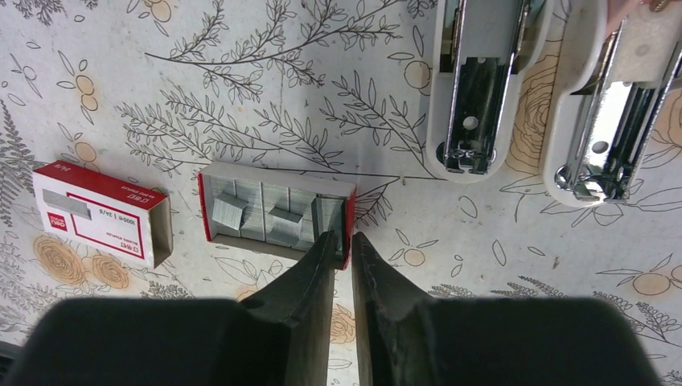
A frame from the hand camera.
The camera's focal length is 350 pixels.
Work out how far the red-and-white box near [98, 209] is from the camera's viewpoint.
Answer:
17.1 centimetres
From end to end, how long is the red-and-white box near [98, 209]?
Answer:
7.0 centimetres
